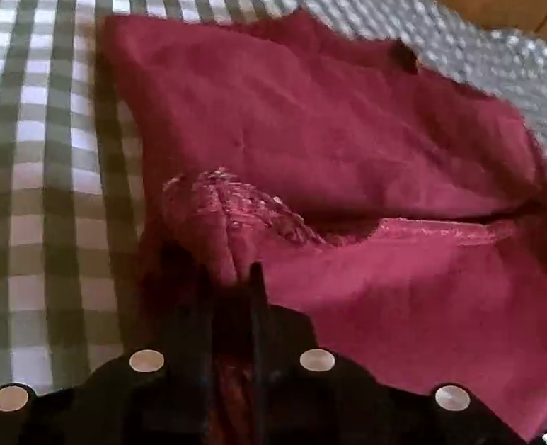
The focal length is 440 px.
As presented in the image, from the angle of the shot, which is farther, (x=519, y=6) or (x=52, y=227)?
(x=519, y=6)

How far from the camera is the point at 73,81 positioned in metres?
0.23

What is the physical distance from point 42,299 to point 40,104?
116mm

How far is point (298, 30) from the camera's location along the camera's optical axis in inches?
12.54

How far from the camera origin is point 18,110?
7.92 inches

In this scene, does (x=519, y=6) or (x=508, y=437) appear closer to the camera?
(x=508, y=437)

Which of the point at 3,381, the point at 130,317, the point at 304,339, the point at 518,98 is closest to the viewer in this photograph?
the point at 304,339

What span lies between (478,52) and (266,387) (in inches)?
28.29

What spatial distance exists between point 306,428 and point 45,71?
24.4 centimetres

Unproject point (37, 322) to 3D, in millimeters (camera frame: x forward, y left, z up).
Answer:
(150, 91, -42)

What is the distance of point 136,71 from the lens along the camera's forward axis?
0.736ft

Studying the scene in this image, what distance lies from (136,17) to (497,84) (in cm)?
59.1

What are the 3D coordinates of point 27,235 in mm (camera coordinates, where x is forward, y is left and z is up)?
(167, 105, -8)

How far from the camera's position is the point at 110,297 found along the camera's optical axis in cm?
17.1

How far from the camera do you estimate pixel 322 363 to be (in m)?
0.08

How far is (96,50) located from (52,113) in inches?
2.71

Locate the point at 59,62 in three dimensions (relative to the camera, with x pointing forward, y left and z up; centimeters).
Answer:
(23.3, 13.2, 9.7)

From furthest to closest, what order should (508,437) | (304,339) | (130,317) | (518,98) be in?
(518,98) > (130,317) > (304,339) > (508,437)

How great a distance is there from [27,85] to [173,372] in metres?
0.21

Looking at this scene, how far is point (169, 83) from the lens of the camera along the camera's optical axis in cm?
22.1

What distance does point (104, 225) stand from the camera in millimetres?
188

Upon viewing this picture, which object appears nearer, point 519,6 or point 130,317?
point 130,317

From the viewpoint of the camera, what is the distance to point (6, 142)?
0.613 feet
